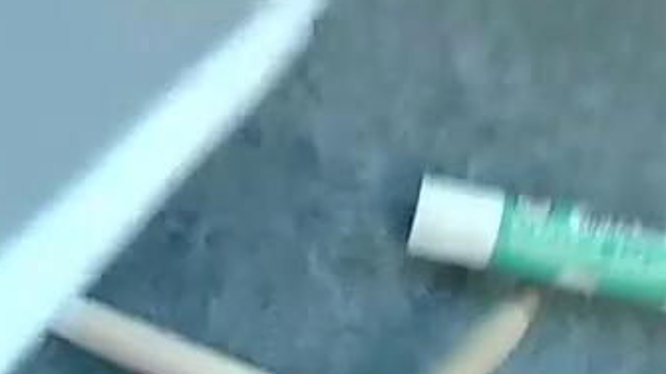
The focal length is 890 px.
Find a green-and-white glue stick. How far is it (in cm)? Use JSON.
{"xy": [466, 225], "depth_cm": 22.9}
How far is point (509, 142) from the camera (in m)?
0.252
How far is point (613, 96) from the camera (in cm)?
25.5
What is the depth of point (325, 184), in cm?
24.7
